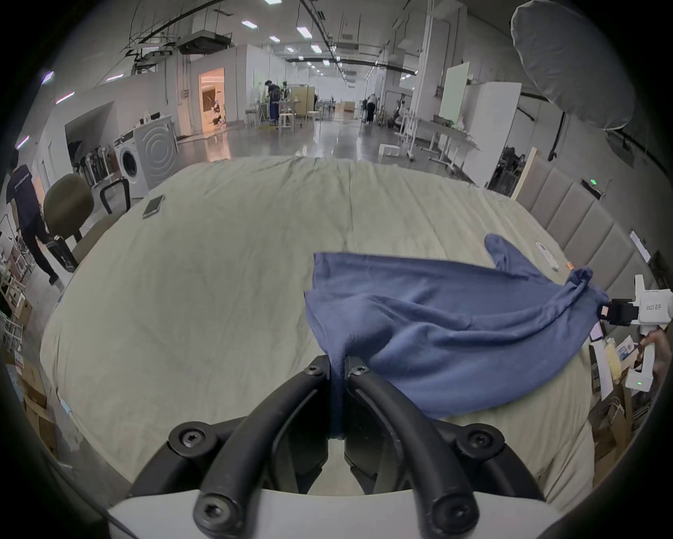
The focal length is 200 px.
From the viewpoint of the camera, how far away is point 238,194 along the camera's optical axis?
0.537 m

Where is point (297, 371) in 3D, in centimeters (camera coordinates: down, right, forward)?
(13.0, -5.1, 23.4)

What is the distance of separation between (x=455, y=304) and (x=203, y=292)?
0.436 m

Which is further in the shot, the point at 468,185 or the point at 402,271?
the point at 468,185

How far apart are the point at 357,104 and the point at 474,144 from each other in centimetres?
475.2

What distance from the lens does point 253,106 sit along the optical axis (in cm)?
440.9

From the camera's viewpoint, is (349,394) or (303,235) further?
(303,235)

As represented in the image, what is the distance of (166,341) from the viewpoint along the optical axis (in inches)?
8.92

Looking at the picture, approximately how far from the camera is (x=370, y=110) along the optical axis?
16.440ft

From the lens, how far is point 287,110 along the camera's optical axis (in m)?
4.238

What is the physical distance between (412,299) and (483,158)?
3200mm

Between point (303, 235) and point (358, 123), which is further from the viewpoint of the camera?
point (358, 123)

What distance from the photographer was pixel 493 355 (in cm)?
22.1

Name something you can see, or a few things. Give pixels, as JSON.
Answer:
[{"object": "chair", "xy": [70, 212]}]

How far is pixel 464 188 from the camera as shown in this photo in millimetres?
794

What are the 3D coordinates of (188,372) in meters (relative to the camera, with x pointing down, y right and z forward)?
(0.143, -0.208, 0.204)

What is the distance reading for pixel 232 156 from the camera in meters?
2.617

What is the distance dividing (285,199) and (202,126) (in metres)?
7.364
